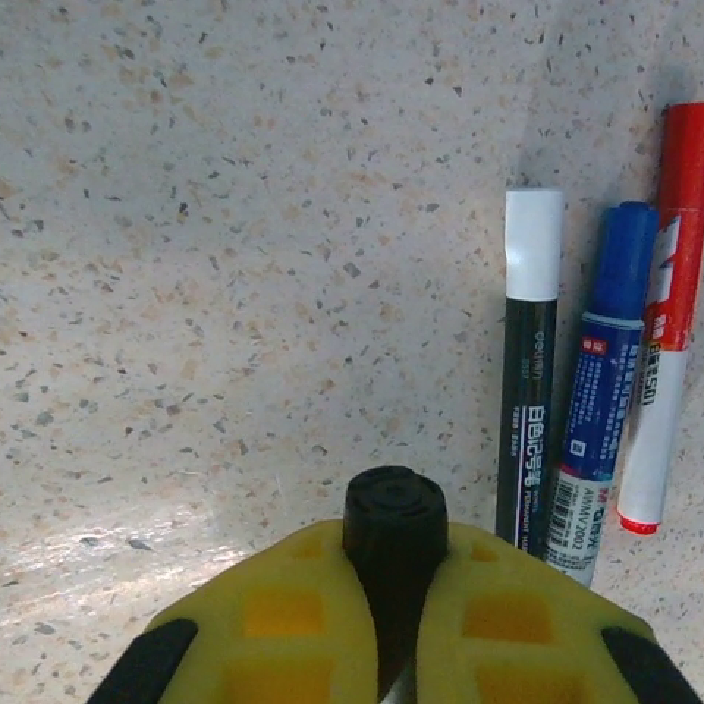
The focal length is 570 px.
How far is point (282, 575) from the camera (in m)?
0.072
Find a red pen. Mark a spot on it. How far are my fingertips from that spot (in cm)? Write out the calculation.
Where the fingertips would meet: at (396, 560), depth ≈ 9.3 cm
Red pen: at (671, 308), depth ≈ 18.1 cm
Ahead = object depth - fingertip depth = 18.1 - 9.3 = 8.8 cm
Right of the fingertips ≈ 8.9 cm
Down from the fingertips ≈ -4.8 cm
Distance = sqrt(ahead^2 + right^2 + down^2) = sqrt(8.8^2 + 8.9^2 + (-4.8)^2) = 13.4 cm
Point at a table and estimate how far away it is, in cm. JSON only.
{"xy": [141, 294], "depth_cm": 13.6}
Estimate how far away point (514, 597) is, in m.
0.069
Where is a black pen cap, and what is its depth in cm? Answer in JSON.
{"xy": [396, 517], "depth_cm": 7.9}
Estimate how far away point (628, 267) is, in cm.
16.9
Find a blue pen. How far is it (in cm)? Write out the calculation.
Pixel: (603, 367)
Edges: (573, 386), (629, 396)
Size in the image = sqrt((629 - 573)^2 + (396 - 386)^2) = 57 px
True size ≈ 1.7 cm
Depth = focal length * true size / size in the image = 570 * 1.7 / 57 = 17.0 cm
